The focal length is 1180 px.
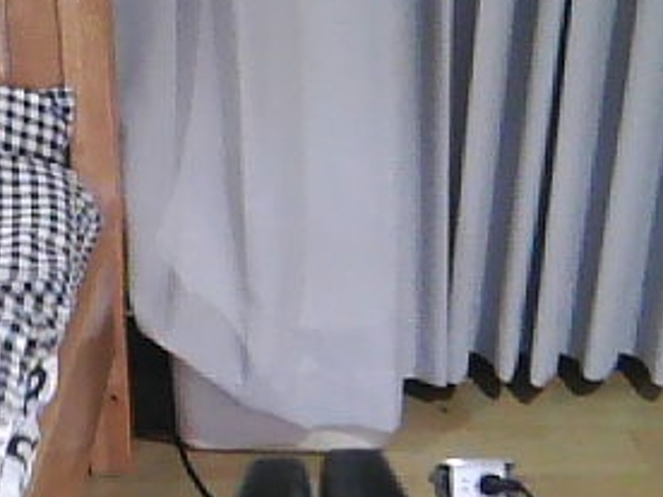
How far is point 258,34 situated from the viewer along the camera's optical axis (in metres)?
1.58

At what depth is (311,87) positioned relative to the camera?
64.92 inches

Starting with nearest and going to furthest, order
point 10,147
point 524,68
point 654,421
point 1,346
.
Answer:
point 1,346
point 10,147
point 524,68
point 654,421

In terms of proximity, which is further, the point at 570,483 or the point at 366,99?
the point at 570,483

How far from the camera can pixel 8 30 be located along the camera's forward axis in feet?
4.92

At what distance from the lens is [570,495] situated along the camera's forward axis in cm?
175.8

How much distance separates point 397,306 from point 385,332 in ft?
0.14

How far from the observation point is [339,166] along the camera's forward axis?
1677mm

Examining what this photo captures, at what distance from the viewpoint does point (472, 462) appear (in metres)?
1.77

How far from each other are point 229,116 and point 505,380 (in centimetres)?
68.4

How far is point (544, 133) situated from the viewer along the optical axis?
5.940ft

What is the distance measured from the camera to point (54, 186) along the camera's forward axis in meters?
1.37

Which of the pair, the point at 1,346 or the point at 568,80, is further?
the point at 568,80

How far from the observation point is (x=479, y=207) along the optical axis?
1.86 m

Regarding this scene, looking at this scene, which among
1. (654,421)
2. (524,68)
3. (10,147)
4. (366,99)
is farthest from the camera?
(654,421)

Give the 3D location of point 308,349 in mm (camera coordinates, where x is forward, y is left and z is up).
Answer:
(1730, 33, -147)

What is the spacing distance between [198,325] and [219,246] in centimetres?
11.6

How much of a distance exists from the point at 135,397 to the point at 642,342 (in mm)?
854

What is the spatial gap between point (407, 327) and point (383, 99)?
0.41m

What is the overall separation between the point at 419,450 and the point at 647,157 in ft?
1.90

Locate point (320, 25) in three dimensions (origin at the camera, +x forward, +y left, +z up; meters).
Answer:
(1.626, 0.014, 0.306)

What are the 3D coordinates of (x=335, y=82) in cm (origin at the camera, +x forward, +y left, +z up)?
(164.6, -0.5, 23.0)

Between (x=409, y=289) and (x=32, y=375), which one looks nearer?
(x=32, y=375)
